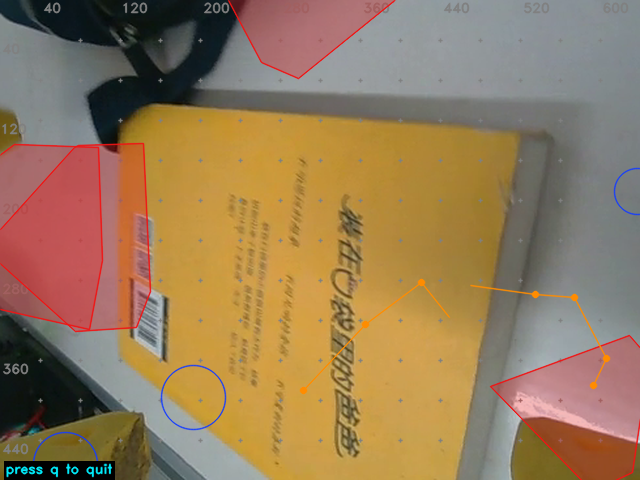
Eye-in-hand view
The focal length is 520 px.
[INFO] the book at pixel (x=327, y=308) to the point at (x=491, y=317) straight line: 5.8 centimeters
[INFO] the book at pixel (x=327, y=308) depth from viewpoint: 17.4 centimeters
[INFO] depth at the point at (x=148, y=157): 24.8 centimeters
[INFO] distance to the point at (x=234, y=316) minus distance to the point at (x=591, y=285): 8.1 centimeters
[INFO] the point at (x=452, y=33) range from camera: 15.4 centimeters
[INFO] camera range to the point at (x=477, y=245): 13.6 centimeters
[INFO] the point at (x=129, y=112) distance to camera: 25.2 centimeters
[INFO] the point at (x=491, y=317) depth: 13.5 centimeters
